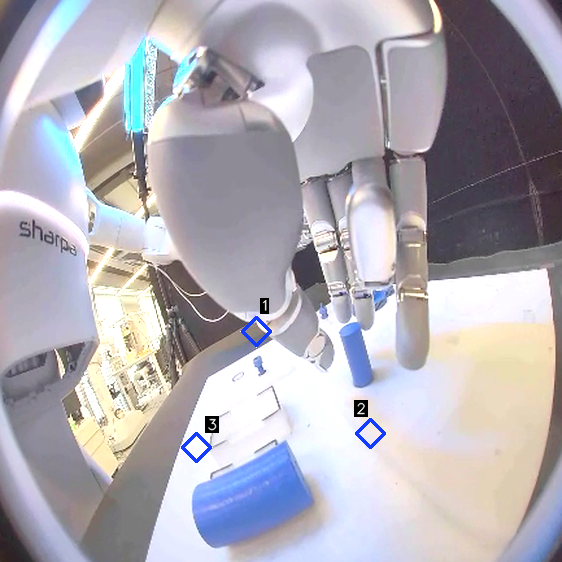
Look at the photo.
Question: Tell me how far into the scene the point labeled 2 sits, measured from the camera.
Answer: Around 8.4 cm.

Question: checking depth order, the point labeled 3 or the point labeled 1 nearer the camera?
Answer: The point labeled 3.

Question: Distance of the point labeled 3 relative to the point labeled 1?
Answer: Around 38.2 cm.

